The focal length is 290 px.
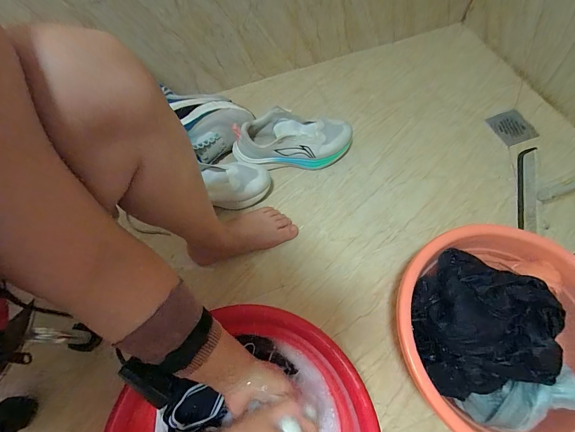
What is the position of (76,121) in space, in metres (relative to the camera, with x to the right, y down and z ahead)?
(-0.166, -0.074, 0.226)

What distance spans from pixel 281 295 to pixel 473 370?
340 mm

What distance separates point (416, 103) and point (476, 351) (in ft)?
2.003

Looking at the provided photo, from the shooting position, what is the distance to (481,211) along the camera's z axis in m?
0.646

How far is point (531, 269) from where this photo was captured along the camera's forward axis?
0.492 m

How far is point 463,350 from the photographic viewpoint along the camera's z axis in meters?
0.430

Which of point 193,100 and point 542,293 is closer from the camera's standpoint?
point 542,293

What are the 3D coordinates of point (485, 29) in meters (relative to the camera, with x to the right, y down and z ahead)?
(0.577, -0.543, 0.840)

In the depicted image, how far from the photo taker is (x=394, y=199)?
657mm

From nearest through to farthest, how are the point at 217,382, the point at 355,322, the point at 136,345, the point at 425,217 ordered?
the point at 136,345
the point at 217,382
the point at 355,322
the point at 425,217

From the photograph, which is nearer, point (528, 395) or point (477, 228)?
point (528, 395)

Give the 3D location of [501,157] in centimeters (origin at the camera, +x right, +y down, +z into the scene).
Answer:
(52.4, -14.3, 70.4)

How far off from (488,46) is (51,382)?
1.331 m

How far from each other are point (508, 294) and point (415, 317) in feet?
0.485

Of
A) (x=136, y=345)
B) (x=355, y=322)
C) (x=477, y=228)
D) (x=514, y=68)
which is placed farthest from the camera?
(x=514, y=68)

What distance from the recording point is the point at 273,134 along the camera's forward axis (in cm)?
70.8

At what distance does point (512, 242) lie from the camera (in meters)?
0.499

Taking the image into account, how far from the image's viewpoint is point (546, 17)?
69.3cm

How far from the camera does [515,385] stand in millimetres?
426

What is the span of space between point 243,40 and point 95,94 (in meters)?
0.644

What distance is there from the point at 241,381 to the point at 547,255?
525 mm

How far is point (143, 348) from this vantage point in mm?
311

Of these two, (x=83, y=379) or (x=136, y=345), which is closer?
(x=136, y=345)
